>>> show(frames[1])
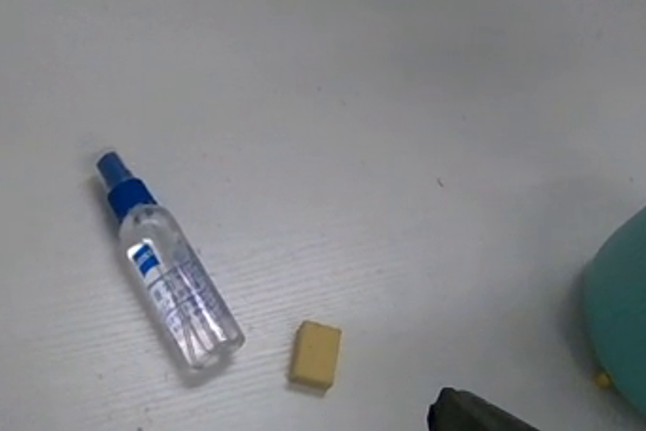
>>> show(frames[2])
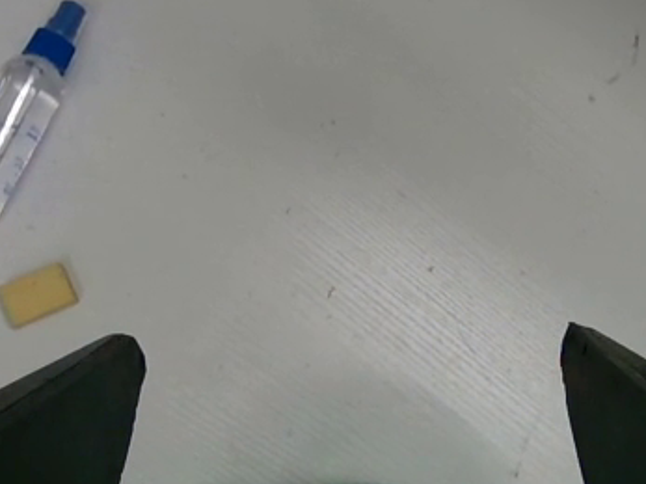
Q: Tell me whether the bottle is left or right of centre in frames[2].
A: left
